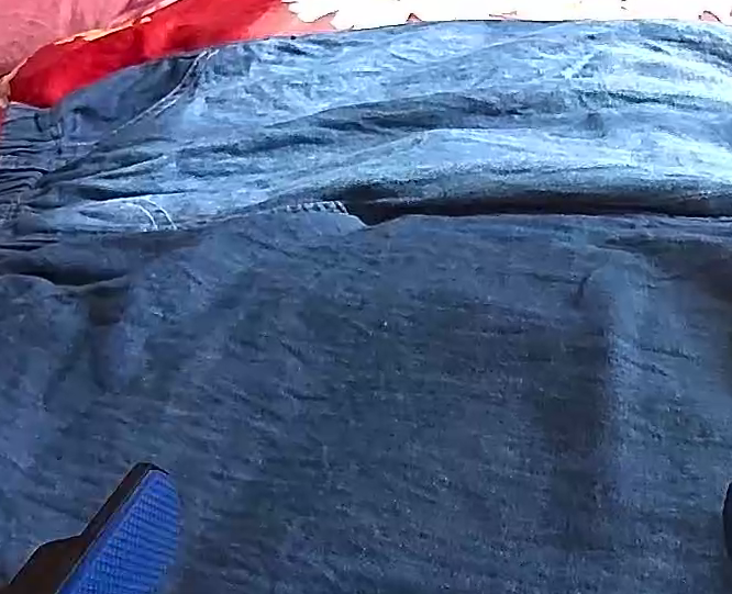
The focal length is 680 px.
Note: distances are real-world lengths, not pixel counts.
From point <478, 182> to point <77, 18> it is 480 mm.
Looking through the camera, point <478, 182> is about 262 mm away.
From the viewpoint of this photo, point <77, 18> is 552 mm away.
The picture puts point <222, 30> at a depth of 427 mm.
